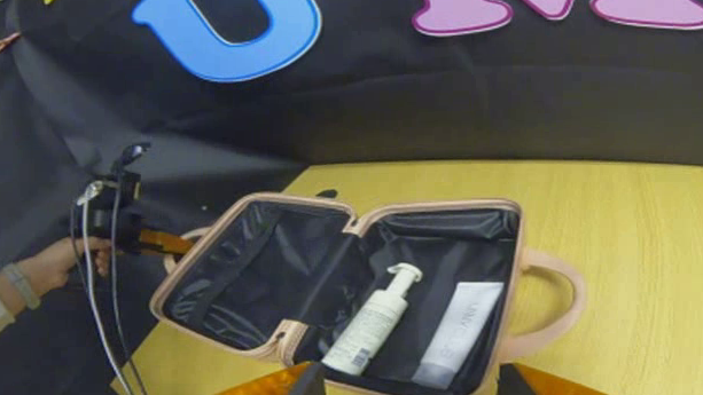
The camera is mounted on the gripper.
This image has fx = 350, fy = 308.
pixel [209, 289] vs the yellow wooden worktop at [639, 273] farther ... Pixel [209, 289]
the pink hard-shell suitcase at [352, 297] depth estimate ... 43.9 cm
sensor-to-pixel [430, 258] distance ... 45.3 cm
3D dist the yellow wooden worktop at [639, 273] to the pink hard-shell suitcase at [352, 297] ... 37.7 cm
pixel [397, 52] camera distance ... 44.6 cm
